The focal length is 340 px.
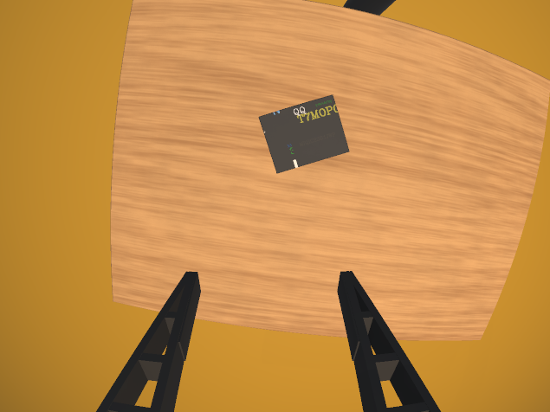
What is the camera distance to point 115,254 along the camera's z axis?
49.4cm

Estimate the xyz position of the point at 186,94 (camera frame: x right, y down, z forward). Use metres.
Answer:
(-0.121, -0.154, 0.435)

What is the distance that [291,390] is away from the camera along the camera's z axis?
1.64m

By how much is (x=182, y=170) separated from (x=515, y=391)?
8.795 ft

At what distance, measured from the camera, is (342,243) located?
19.36 inches

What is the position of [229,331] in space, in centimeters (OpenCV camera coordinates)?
(-21.4, 60.4, 153.4)

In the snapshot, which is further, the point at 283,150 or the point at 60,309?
the point at 60,309

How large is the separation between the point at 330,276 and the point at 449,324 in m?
0.26

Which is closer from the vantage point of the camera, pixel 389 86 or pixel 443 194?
pixel 389 86

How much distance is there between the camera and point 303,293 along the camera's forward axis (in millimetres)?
512

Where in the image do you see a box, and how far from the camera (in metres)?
(304, 133), 0.412 metres

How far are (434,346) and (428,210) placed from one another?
1.49m

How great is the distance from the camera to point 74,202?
136.6 cm

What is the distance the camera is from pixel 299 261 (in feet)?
1.64

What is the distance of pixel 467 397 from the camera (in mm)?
1717

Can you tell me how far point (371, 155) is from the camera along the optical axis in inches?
18.08

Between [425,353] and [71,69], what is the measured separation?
7.440ft

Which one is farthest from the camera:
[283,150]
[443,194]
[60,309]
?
[60,309]
